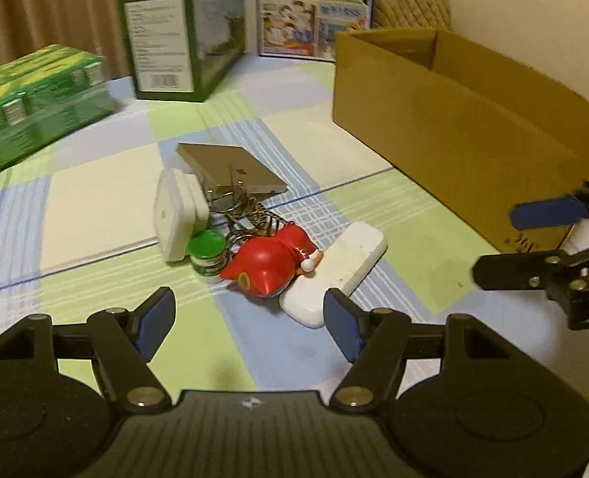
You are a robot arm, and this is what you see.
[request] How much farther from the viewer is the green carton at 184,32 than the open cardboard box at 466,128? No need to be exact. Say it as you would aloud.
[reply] thirteen centimetres
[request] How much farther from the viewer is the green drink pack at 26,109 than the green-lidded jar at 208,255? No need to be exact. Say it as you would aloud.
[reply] eight centimetres
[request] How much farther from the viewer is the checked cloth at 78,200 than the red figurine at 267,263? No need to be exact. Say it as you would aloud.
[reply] nine centimetres
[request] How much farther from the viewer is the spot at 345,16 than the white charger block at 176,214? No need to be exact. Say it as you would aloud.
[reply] thirty-two centimetres
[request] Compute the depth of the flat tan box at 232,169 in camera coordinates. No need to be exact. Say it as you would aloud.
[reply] thirty-four centimetres
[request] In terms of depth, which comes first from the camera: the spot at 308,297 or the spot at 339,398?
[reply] the spot at 339,398
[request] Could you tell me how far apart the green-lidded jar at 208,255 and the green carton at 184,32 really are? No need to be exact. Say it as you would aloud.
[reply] thirty-five centimetres
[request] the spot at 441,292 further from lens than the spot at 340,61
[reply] no
